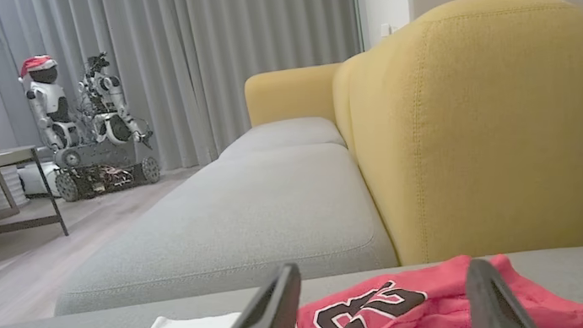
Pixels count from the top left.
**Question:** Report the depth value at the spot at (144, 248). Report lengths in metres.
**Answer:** 0.755

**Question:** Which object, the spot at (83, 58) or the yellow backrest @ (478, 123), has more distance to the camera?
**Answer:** spot at (83, 58)

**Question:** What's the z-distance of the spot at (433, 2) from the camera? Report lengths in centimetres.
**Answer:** 148.1

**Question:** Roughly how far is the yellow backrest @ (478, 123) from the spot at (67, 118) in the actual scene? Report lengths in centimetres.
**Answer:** 365.3

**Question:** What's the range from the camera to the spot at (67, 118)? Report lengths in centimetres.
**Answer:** 363.6

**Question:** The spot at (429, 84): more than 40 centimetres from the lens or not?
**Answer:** Yes.

